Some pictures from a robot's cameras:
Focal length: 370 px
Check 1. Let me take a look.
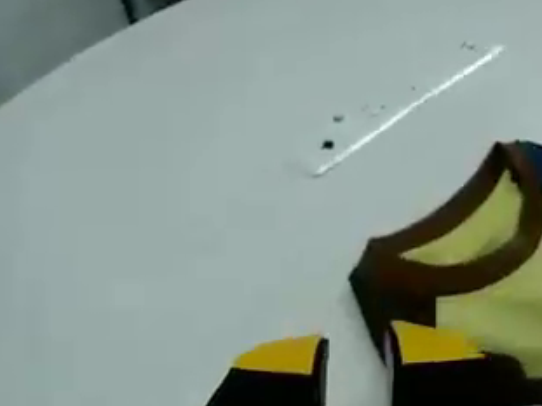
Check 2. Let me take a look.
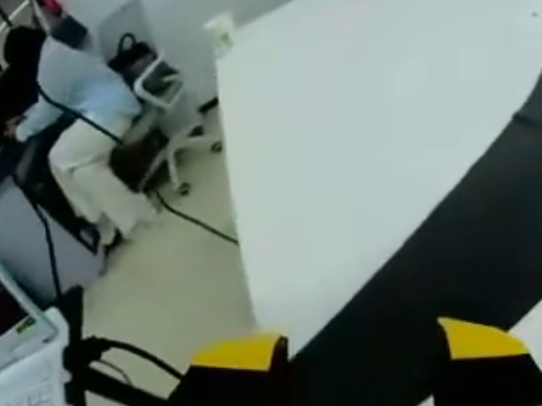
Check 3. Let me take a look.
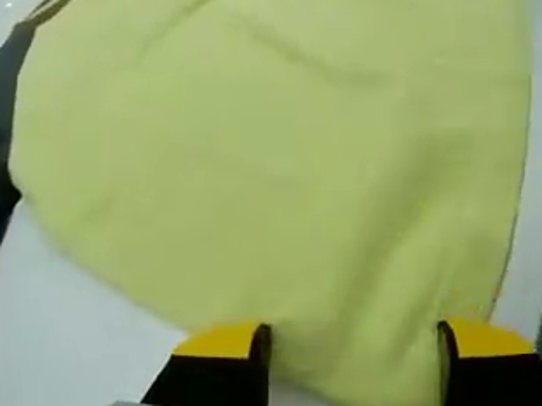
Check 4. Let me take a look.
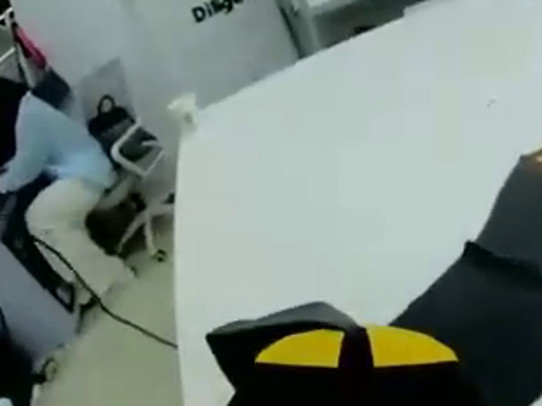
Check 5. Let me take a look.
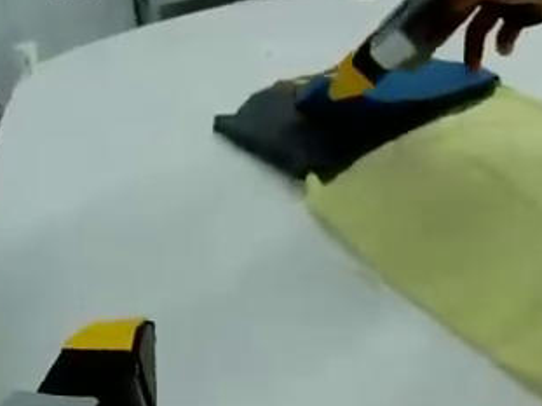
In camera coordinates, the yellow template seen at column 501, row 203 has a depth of 25 cm.
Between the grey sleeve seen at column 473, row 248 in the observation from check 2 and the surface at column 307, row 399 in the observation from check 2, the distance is 17 cm.
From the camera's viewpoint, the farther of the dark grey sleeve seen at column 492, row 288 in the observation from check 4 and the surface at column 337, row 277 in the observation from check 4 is the surface at column 337, row 277 in the observation from check 4.
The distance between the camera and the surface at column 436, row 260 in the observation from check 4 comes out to 31 cm.
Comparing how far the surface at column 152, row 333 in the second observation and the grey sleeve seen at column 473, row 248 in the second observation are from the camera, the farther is the surface at column 152, row 333 in the second observation.
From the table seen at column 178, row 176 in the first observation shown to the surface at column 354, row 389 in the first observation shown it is 22 cm.
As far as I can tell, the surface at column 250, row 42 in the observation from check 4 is 242 cm from the camera.
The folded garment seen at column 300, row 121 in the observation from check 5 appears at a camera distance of 37 cm.
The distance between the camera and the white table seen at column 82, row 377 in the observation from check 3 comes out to 14 cm.
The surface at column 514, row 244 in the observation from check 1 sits 19 cm from the camera.
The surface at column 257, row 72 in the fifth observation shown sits 52 cm from the camera.
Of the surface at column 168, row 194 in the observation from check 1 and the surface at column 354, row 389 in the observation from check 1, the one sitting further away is the surface at column 168, row 194 in the observation from check 1.
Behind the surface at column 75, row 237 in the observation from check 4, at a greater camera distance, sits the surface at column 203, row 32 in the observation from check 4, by 67 cm.
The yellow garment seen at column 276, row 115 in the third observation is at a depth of 17 cm.
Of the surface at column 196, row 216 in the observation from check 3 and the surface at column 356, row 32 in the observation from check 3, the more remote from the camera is the surface at column 356, row 32 in the observation from check 3.
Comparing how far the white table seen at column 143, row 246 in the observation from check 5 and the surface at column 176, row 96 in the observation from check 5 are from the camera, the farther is the surface at column 176, row 96 in the observation from check 5.
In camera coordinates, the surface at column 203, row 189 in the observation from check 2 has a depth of 194 cm.
